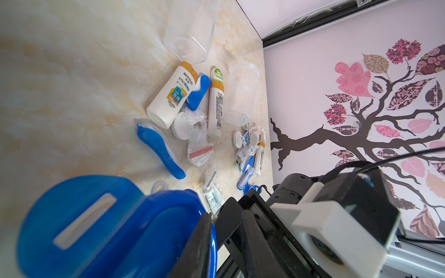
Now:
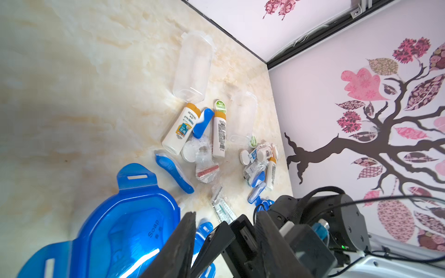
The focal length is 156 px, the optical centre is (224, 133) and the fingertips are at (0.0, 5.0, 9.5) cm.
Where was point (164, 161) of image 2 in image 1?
[149, 134]
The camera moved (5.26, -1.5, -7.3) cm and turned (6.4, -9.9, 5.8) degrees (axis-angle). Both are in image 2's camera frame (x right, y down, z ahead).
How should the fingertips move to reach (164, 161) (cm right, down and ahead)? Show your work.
Match in image 1: (149, 134)
Lens distortion: small
With the camera's turn undone = (149, 134) rotated by (-6.4, 9.9, -5.8) degrees = (181, 157)
Shift in x = 181 − 164 = 17 px
Pixels from centre = 181 − 224 = -43 px
Depth = (focal length × move right − pixels from centre × move ahead) / shift = (156 × 5.26 − (-43) × (-7.3)) / 17 = (820.56 − 313.9) / 17 = 506.66 / 17 = 29.8 cm
Right of the camera ≈ -11.5 cm
Down from the camera ≈ 5.0 cm
From the fingertips = (right, down, depth) − fingertips = (-11.5, 5.0, 29.8) − (0.0, 5.0, 9.5) = (-11.5, 0.0, 20.3) cm
If I closed now, would that point be between the fingertips? no
